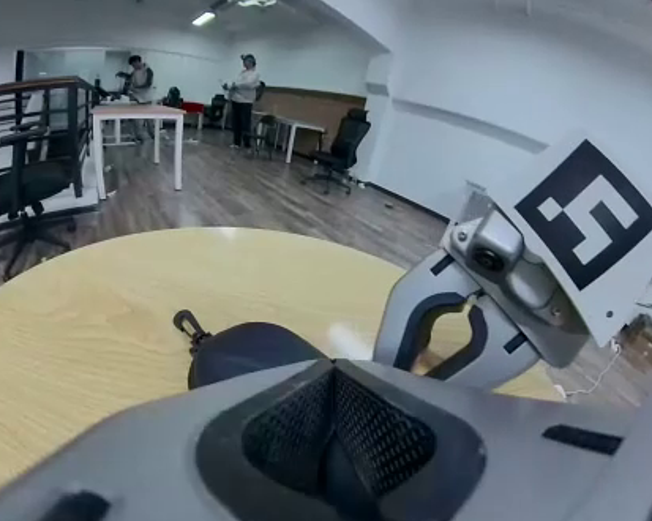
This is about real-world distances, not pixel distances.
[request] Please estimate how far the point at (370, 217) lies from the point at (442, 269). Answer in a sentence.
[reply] Taking depth into account, the point at (370, 217) and the point at (442, 269) are 2.55 metres apart.
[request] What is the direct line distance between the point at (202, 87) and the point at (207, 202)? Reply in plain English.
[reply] Straight-line distance, the point at (202, 87) to the point at (207, 202): 4.71 metres.
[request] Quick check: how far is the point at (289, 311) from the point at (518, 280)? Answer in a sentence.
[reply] The point at (289, 311) and the point at (518, 280) sit about 0.18 metres from each other.
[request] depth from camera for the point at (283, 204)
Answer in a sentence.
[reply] Looking through the camera, the point at (283, 204) is about 2.33 metres away.
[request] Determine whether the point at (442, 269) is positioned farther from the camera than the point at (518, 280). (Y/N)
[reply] Y
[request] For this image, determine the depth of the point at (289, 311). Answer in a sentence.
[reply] Relative to the camera, the point at (289, 311) sits at a depth of 0.22 metres.
